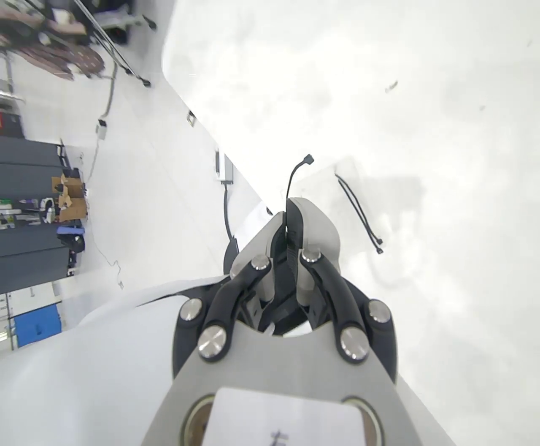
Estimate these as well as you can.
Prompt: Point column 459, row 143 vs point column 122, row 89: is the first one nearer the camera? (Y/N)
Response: Y

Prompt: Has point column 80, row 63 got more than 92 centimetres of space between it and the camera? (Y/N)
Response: Y

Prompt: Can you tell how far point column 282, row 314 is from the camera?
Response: 65.7 centimetres

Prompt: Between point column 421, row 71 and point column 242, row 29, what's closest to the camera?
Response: point column 421, row 71

